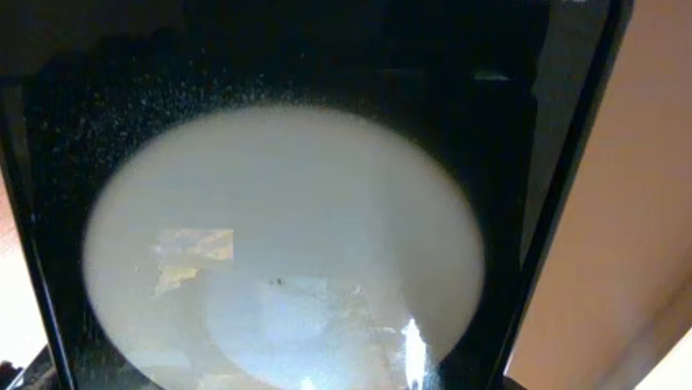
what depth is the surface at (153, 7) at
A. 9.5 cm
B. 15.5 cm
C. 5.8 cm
C
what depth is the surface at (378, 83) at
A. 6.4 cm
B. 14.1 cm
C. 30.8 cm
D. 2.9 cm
A
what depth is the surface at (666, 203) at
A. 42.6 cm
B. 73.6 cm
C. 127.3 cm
B
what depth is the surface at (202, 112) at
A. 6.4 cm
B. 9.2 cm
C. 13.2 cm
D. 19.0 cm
A
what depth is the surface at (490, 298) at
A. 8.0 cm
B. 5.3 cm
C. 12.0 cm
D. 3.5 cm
A
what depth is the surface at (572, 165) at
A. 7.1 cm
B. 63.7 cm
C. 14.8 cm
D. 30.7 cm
A
